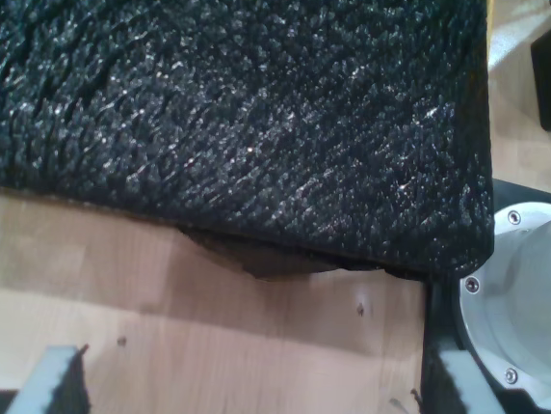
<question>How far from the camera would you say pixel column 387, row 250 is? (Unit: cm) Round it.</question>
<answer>25</answer>
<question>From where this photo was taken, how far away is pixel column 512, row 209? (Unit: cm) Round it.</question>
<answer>37</answer>
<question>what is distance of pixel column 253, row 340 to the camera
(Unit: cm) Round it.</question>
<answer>32</answer>
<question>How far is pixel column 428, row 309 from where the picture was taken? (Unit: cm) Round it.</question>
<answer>35</answer>
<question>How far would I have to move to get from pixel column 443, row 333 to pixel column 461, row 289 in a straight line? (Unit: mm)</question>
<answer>27</answer>
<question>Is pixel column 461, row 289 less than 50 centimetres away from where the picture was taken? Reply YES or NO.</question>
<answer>YES</answer>
